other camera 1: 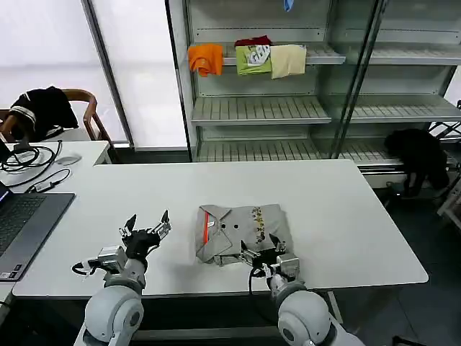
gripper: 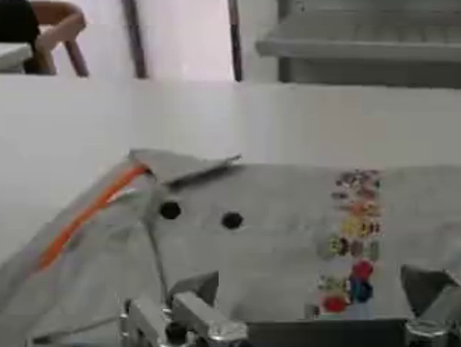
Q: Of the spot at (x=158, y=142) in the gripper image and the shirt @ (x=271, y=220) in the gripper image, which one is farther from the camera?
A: The spot at (x=158, y=142) in the gripper image lies farther out.
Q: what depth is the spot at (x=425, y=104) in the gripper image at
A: Maybe 0.533 m.
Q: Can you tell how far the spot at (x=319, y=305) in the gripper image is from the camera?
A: The spot at (x=319, y=305) in the gripper image sits about 0.235 m away.
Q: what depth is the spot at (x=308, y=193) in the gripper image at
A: Its depth is about 0.306 m.
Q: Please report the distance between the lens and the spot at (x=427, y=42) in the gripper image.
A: Maybe 1.058 m.
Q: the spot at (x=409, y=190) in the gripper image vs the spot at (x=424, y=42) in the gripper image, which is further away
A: I think the spot at (x=424, y=42) in the gripper image.
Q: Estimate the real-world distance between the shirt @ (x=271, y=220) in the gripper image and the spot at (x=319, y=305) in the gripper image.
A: 0.066 m or so.
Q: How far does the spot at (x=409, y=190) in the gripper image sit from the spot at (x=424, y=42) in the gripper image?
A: 0.902 m
